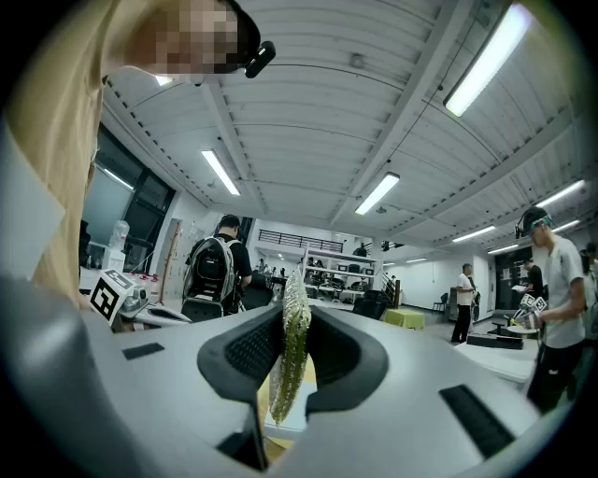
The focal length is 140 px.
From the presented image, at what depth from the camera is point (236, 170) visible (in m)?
2.68

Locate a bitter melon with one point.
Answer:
(286,378)

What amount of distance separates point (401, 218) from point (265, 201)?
3772mm

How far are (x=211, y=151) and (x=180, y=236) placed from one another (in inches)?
91.41

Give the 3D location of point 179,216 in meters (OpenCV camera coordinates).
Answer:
(-3.187, -0.523, 3.151)

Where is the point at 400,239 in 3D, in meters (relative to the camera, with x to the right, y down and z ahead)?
(3.416, 0.138, 4.013)

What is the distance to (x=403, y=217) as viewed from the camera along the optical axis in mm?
3171

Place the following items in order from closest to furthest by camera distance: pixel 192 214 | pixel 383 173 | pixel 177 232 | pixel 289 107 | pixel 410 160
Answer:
pixel 289 107 → pixel 410 160 → pixel 383 173 → pixel 177 232 → pixel 192 214

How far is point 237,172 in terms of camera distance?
2.74m

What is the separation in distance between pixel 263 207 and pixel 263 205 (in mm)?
133

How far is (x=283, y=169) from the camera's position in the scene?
2.50m

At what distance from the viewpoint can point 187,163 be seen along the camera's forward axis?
8.282 ft

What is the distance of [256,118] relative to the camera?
152.2 cm

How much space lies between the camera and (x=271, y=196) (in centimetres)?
356.0

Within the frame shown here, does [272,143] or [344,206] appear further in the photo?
[344,206]

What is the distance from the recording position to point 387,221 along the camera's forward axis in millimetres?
3566

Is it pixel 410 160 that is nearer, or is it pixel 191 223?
pixel 410 160

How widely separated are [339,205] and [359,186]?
3.200 ft
